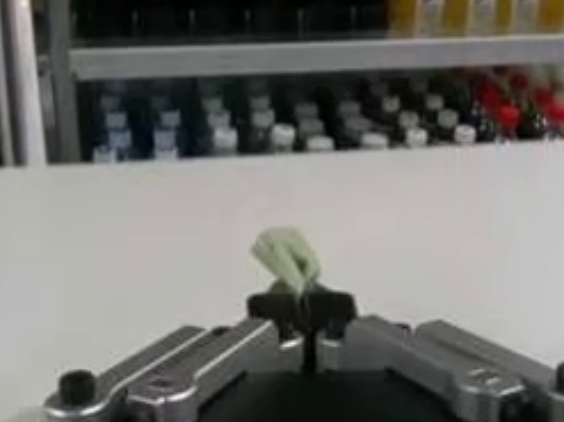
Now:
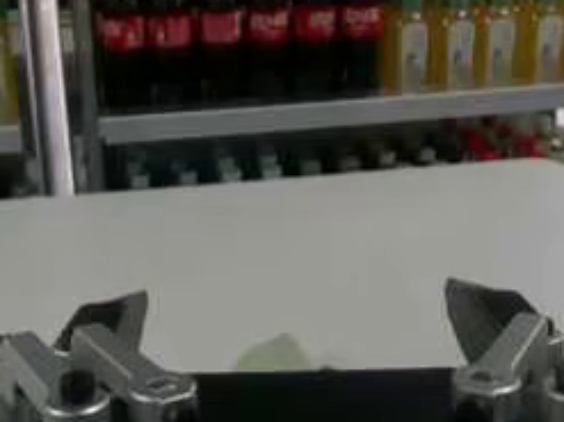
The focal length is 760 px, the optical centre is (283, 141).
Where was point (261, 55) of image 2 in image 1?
out of view
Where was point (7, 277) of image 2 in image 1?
out of view
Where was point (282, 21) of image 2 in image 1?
out of view
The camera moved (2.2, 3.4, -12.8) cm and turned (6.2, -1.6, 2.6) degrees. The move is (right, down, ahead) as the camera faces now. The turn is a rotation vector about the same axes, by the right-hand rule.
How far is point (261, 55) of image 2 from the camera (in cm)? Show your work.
Match in image 1: out of view, so can't triangulate
Depth by eye ≈ 112.4 cm
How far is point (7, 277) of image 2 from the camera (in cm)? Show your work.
Match in image 1: out of view, so can't triangulate
Depth by eye ≈ 50.2 cm
